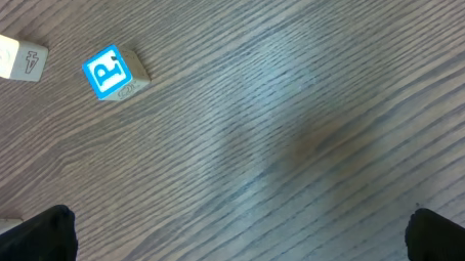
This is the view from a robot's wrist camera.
**how far forward must the claw go to be level with the blue-faced cube at (114,70)**
14.9 centimetres forward.

**What's the sideways correction so the jaws line up with the blue-faced cube at (114,70)?**
9.6 centimetres to the left, roughly.

